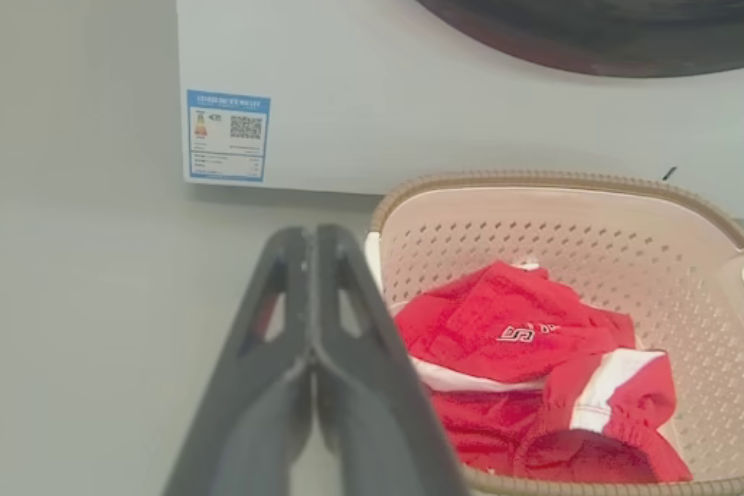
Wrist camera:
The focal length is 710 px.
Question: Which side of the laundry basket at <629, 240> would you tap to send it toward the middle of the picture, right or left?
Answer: right

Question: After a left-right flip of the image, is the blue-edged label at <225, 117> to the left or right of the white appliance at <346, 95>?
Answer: right

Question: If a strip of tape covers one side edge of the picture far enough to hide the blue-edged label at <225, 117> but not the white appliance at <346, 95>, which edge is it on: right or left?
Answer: left

